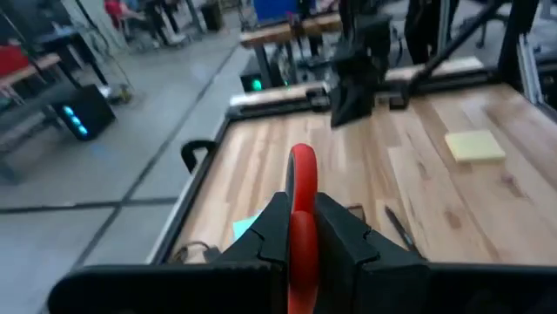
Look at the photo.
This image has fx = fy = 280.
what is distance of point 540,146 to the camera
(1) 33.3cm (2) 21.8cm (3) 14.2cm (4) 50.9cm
4
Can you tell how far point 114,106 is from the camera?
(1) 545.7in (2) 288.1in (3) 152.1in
3
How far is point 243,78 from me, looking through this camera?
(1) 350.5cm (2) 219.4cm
2
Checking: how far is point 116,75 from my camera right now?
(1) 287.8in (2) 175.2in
2
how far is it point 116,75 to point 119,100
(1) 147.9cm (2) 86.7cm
2
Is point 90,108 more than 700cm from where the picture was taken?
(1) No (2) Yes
1
